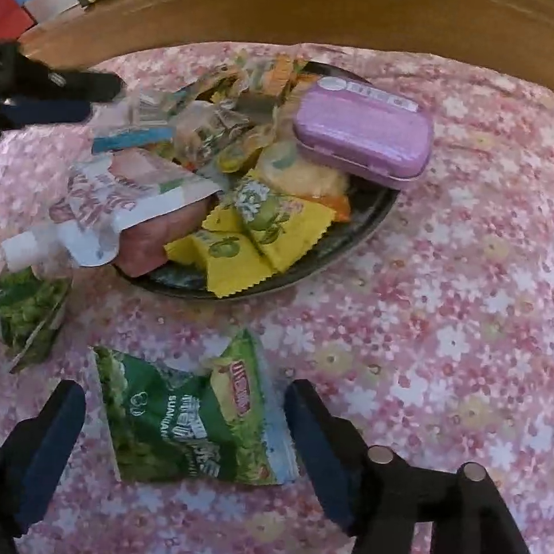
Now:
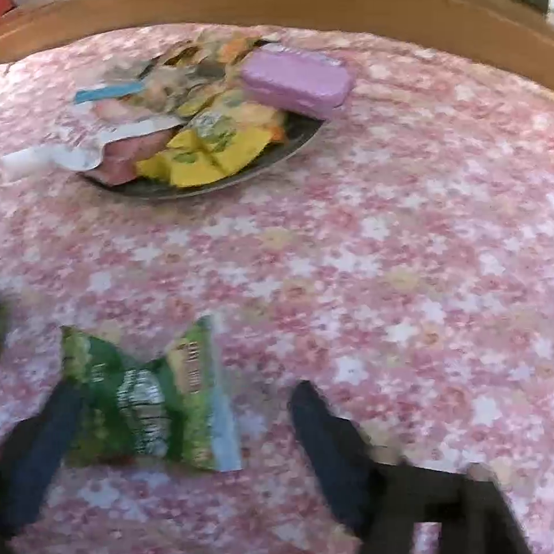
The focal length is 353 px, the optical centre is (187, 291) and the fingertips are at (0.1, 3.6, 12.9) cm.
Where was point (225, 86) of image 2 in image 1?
[272, 136]
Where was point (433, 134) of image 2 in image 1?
[520, 197]
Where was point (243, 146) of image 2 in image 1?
[298, 234]
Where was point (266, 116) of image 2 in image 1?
[326, 182]
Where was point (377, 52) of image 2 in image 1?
[450, 80]
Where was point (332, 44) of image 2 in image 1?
[396, 69]
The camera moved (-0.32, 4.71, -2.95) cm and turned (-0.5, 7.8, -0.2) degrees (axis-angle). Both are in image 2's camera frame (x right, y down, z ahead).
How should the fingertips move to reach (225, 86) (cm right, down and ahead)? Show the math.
In image 1: (272, 136)
Lens distortion: too large to triangulate
Estimated depth ≈ 18.1 cm
Right of the camera ≈ 2.2 cm
Down from the camera ≈ -12.0 cm
Offset = (right, down, depth) − fingertips = (2.2, -12.0, 18.1) − (0.1, 3.6, 12.9) = (2.1, -15.6, 5.2) cm
Would closing now pinch that exact spot? no
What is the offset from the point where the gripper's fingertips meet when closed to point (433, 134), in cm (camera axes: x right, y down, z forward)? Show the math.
In image 1: (520, 197)
Lens distortion: too large to triangulate
Estimated depth ≈ 15.4 cm
Right of the camera ≈ 14.4 cm
Down from the camera ≈ -9.2 cm
Offset = (right, down, depth) − fingertips = (14.4, -9.2, 15.4) − (0.1, 3.6, 12.9) = (14.3, -12.8, 2.5) cm
Would closing now pinch that exact spot? no
